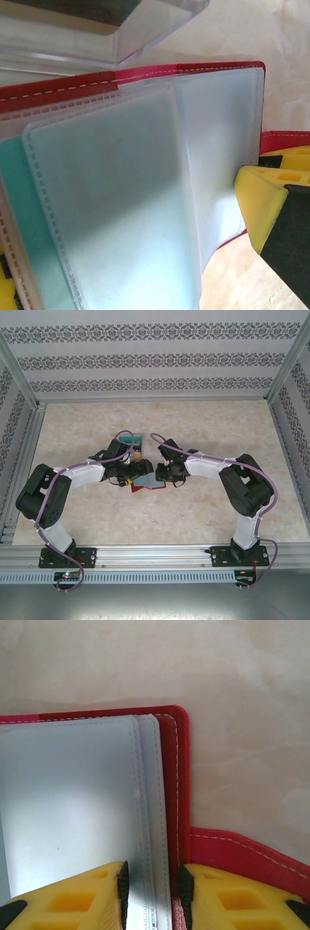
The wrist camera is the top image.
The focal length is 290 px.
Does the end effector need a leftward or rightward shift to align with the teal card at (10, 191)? left
